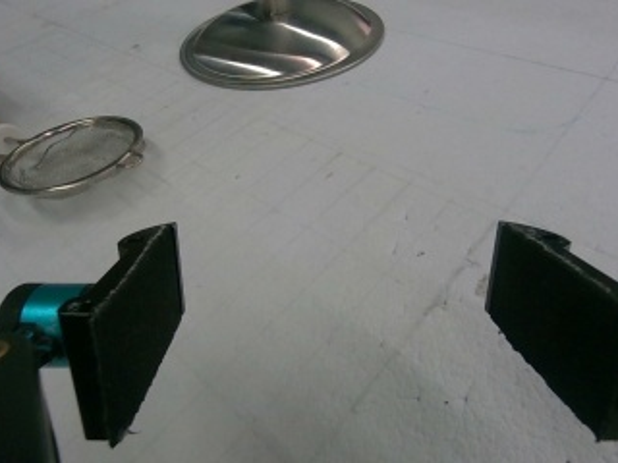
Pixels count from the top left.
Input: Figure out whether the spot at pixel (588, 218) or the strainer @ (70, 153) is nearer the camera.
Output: the spot at pixel (588, 218)
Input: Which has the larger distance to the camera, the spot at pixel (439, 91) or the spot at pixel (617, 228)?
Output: the spot at pixel (439, 91)
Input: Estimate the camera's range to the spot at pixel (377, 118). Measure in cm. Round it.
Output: about 22 centimeters
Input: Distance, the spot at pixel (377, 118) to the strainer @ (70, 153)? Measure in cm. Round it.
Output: about 17 centimeters
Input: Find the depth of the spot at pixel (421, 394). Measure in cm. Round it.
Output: about 13 centimeters
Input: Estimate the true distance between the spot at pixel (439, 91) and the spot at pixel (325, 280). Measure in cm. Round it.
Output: about 14 centimeters
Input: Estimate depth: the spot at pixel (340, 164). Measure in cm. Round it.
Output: about 20 centimeters
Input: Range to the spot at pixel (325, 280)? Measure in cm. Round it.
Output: about 16 centimeters
